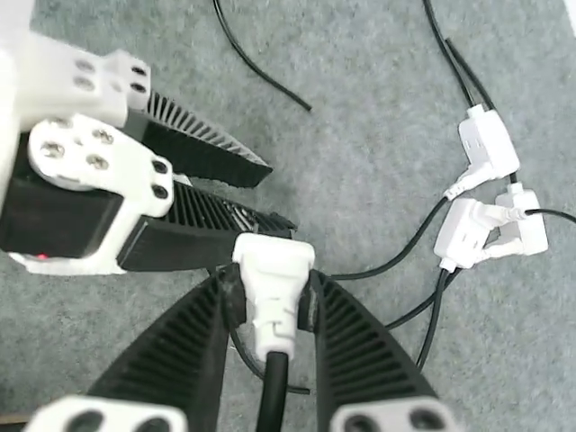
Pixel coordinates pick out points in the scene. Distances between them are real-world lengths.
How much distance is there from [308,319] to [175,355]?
0.139 ft

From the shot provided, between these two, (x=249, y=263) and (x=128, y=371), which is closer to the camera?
(x=128, y=371)

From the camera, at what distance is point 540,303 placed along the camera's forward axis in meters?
0.372

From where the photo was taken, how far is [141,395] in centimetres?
8.0

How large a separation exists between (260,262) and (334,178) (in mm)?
177

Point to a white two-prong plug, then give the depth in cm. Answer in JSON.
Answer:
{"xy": [271, 305], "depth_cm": 12.0}

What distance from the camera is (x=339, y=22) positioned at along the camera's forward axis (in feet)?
0.979

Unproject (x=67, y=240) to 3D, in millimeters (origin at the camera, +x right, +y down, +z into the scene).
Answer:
(-60, 8, 115)

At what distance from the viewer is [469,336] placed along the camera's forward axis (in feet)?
1.123

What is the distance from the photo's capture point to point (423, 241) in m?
0.323

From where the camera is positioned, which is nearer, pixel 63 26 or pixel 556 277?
pixel 63 26

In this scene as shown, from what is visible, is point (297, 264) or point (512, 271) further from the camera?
point (512, 271)

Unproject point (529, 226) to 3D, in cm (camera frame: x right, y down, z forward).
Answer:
(19.2, 1.0, 32.1)

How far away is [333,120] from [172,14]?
12.6 cm

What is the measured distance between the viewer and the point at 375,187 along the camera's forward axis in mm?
308

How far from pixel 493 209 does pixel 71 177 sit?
0.286 metres

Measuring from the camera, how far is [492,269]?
351mm

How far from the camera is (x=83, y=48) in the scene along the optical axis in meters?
0.242
